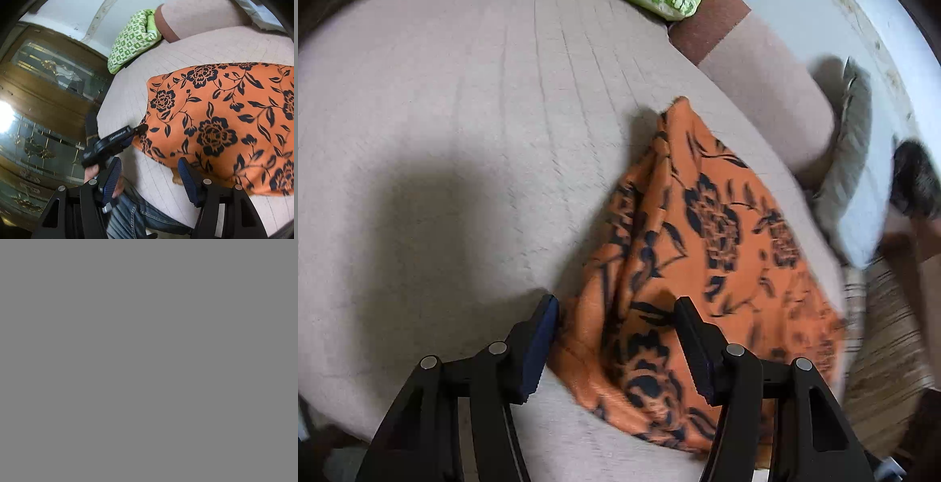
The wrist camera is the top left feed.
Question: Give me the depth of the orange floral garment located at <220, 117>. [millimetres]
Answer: 171 millimetres or so.

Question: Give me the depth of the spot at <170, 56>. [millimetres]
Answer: 397 millimetres or so.

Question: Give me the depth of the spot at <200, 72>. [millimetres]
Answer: 221 millimetres or so.

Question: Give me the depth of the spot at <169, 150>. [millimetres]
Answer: 219 millimetres or so.

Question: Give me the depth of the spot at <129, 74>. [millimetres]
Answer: 616 millimetres or so.

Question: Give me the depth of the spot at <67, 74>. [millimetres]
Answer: 838 millimetres or so.

